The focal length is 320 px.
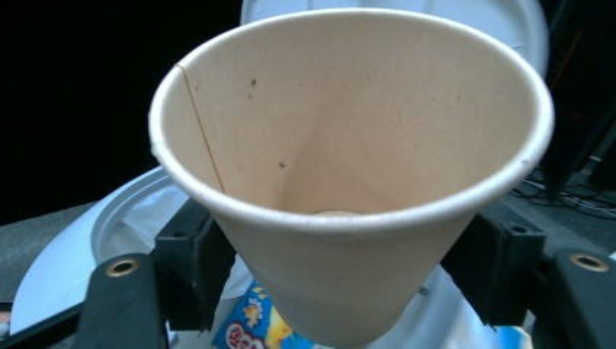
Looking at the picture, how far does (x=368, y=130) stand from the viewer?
99 mm

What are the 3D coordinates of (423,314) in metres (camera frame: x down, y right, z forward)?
(0.059, 0.049, 0.133)

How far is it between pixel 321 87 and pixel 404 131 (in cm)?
2.7

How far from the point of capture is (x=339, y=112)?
0.10 meters

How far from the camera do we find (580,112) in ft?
4.42

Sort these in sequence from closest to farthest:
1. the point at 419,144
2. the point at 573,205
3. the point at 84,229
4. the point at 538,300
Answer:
the point at 538,300
the point at 419,144
the point at 84,229
the point at 573,205

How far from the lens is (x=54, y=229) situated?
1.41 m

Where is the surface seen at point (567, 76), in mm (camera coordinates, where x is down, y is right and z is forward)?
(-490, 1302, 1570)

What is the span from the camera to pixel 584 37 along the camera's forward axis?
4.873ft

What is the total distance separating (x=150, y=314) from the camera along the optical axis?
52mm

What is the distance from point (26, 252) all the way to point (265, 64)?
67.43 inches

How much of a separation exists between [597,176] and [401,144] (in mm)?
2172

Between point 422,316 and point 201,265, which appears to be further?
point 422,316

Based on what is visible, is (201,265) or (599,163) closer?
(201,265)

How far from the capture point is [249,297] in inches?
11.98

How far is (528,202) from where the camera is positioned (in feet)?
5.16

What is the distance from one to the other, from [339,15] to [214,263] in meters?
0.07
